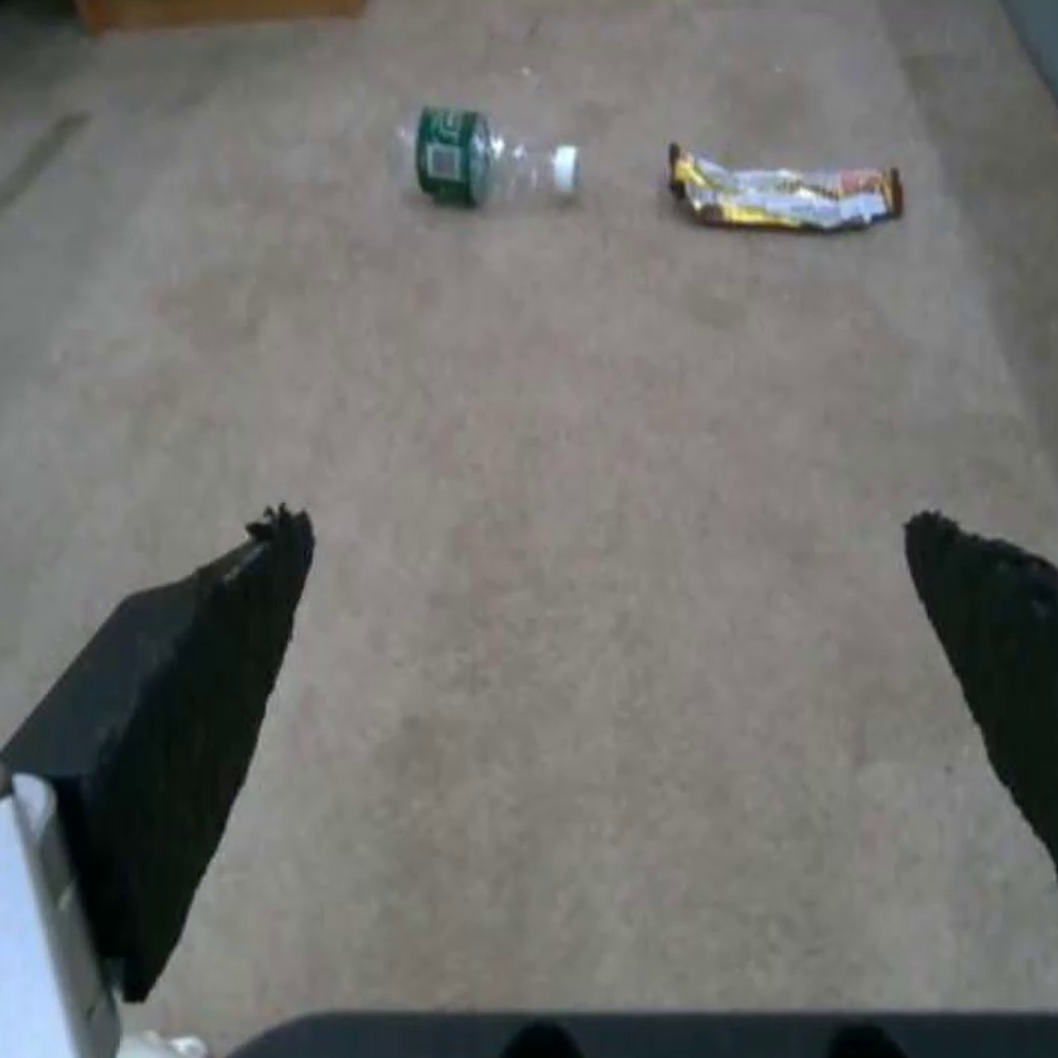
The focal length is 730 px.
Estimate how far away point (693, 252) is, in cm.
61.9
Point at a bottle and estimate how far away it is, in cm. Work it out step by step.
Position in the image: (463, 162)
Edges: (402, 149), (578, 174)
Size in pixels = √((578 - 402)² + (174 - 149)²) = 178 px
Actual size ≈ 16.8 cm
Distance from the camera = focal length · actual size / size in pixels = 730 · 16.8 / 178 = 68.9 cm
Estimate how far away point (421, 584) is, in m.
0.450
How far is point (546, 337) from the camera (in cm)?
57.2
